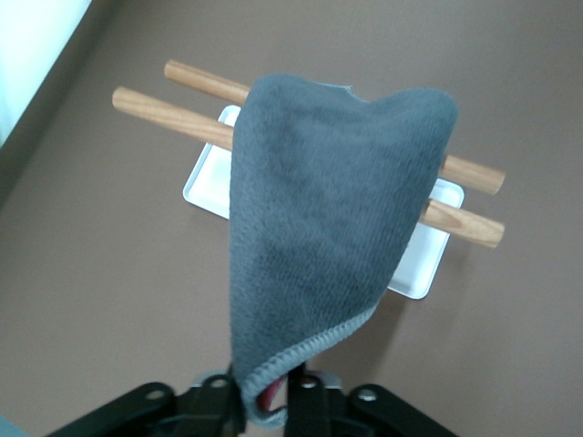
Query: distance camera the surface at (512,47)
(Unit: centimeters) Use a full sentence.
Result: Seen from the camera, the surface at (512,47) lies at a depth of 33.1 centimeters.
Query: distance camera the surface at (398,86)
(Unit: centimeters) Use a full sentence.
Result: Seen from the camera, the surface at (398,86) lies at a depth of 33.9 centimeters.
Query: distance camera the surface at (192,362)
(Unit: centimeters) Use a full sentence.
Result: Seen from the camera, the surface at (192,362) lies at a depth of 31.2 centimeters.
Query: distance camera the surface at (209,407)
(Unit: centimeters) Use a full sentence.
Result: Seen from the camera, the surface at (209,407) lies at a depth of 10.1 centimeters.
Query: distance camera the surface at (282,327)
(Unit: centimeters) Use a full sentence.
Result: Seen from the camera, the surface at (282,327) lies at a depth of 12.9 centimeters.
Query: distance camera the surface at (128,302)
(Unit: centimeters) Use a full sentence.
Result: Seen from the camera, the surface at (128,302) lies at a depth of 33.3 centimeters.
